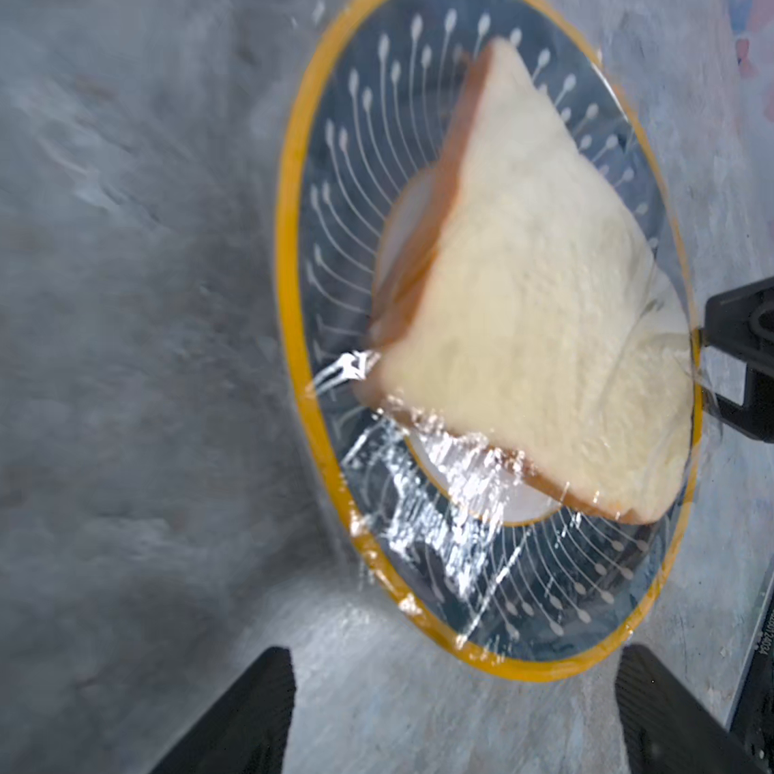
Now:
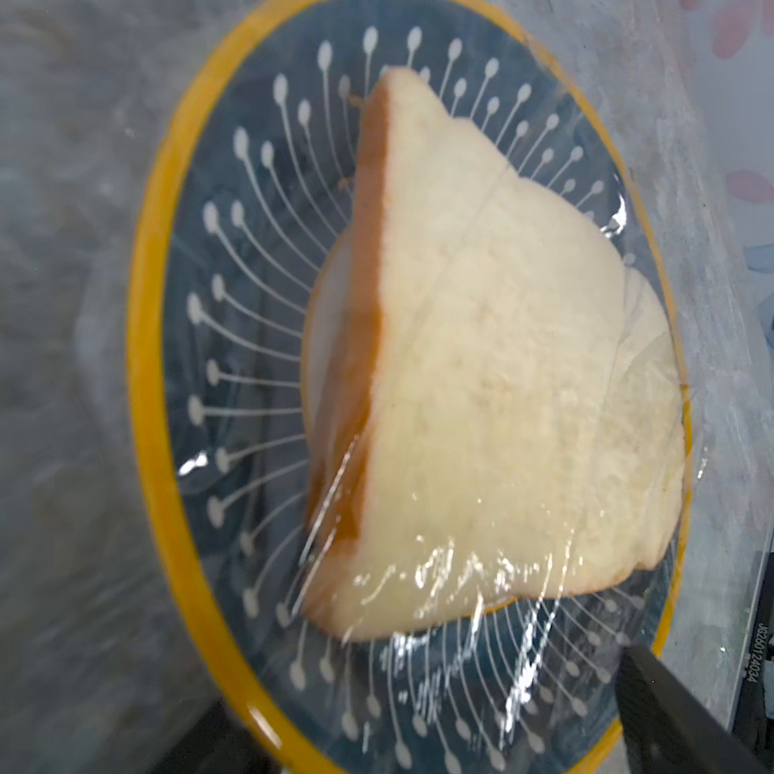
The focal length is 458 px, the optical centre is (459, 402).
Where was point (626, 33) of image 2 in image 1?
[695, 85]
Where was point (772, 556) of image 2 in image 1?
out of view
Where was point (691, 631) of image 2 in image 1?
[713, 580]
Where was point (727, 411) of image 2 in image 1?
hidden
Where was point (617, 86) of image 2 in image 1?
[685, 123]
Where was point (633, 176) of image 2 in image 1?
[692, 194]
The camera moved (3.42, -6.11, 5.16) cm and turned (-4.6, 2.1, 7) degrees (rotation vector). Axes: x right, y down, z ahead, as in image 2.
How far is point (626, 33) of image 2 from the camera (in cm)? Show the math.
Same point in image 1: (695, 85)
Lens distortion: small, but non-square pixels can throw off triangulation
Depth by eye ≈ 29.4 cm
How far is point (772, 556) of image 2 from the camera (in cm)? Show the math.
Same point in image 1: out of view, so can't triangulate
Depth by eye ≈ 39.7 cm
